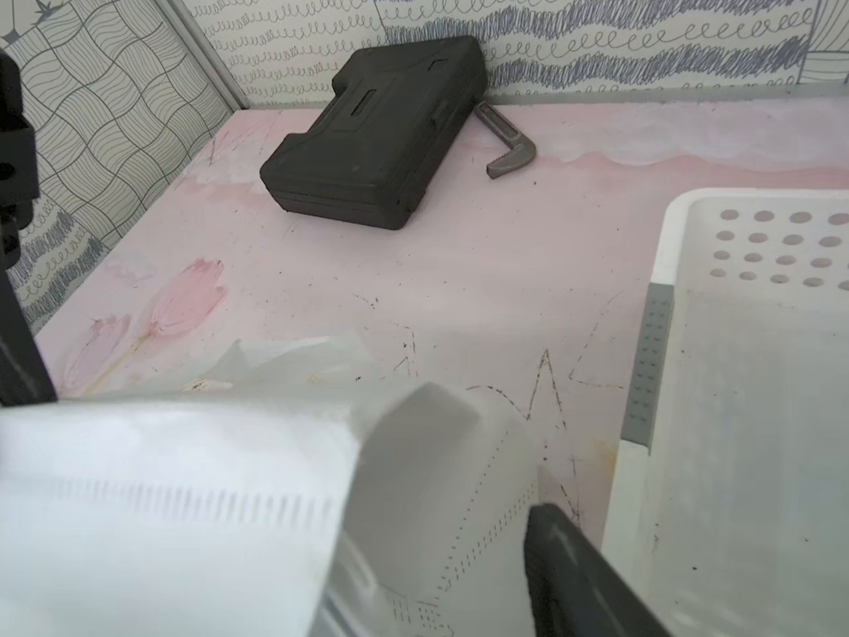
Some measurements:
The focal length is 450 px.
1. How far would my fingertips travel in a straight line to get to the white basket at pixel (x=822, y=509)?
About 252mm straight-line.
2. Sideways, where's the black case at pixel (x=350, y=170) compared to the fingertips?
39mm to the left to line up with the black case.
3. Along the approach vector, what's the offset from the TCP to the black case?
Roughly 369mm ahead of the tips.
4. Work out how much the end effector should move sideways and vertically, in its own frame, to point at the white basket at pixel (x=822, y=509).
The in-plane displacement from the gripper axis to the white basket at pixel (x=822, y=509) amounts to 212mm to the right and 106mm down.
